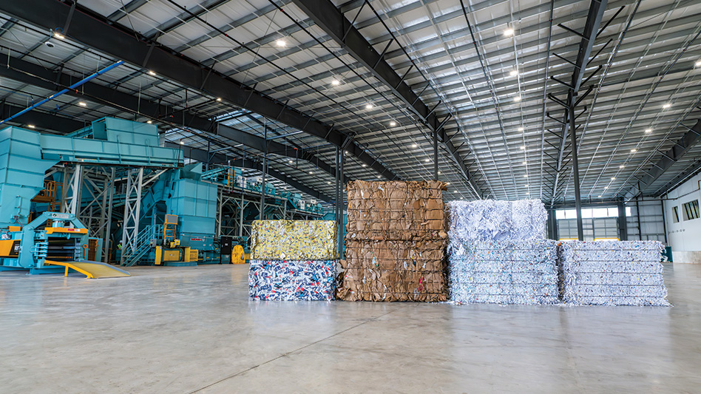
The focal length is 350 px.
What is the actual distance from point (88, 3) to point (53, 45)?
3.61 m

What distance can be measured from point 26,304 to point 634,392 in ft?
30.2

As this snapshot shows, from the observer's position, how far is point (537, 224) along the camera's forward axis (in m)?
7.56

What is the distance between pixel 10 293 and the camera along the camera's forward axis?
26.5 feet

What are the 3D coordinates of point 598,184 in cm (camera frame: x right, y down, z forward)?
(2242, -114, 3178)

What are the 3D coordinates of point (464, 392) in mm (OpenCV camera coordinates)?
(863, 1484, 2674)

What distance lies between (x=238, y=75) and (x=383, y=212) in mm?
10709

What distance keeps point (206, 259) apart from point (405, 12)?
20834mm

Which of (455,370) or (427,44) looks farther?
(427,44)

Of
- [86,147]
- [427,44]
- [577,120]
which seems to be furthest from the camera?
[577,120]

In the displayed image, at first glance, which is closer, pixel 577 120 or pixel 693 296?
pixel 693 296

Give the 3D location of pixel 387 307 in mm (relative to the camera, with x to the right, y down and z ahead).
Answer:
(729, 2150, 6863)

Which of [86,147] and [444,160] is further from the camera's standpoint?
[444,160]

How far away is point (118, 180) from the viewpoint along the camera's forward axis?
75.7 feet

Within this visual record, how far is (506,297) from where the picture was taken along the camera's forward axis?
289 inches

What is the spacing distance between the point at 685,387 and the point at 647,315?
413cm

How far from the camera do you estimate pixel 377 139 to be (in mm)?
22609

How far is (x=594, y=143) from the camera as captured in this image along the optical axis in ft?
72.2

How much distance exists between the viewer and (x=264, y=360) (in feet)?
11.2

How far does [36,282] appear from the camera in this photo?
10820 mm

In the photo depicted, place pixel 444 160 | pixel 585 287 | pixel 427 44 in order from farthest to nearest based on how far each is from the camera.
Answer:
pixel 444 160
pixel 427 44
pixel 585 287

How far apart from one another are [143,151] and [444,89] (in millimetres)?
14934

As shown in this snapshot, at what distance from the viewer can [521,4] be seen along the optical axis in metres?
10.8
